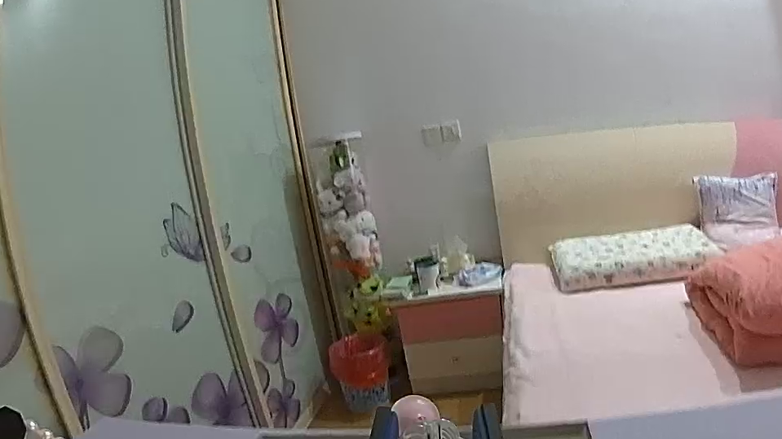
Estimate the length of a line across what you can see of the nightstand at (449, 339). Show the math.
Actual size ≈ 47.1 cm
Edge pixels: (443, 284), (456, 391)
Apparent size = sqrt((456 - 443)^2 + (391 - 284)^2) = 108 px
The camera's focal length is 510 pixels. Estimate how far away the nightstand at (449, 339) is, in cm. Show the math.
Depth = focal length * actual size / apparent size = 510 * 47.1 / 108 = 222.4 cm
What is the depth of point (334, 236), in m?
2.228
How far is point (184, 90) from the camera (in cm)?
143.5
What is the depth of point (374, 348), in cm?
216.7
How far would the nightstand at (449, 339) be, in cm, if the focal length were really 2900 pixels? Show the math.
Depth = focal length * actual size / apparent size = 2900 * 47.1 / 108 = 1264.7 cm
